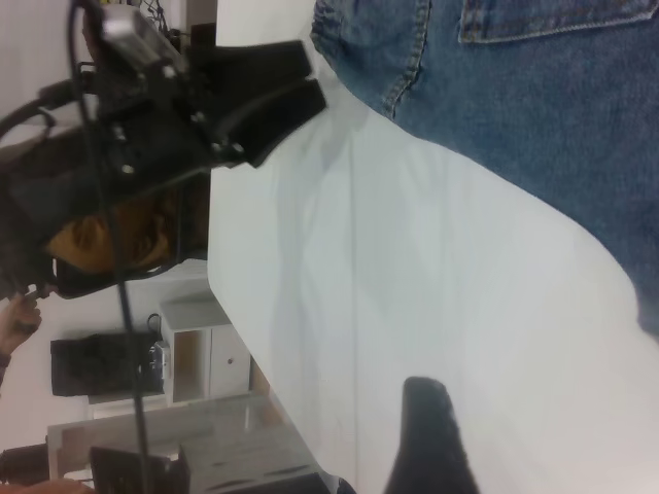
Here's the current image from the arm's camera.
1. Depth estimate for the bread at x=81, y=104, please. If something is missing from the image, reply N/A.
N/A
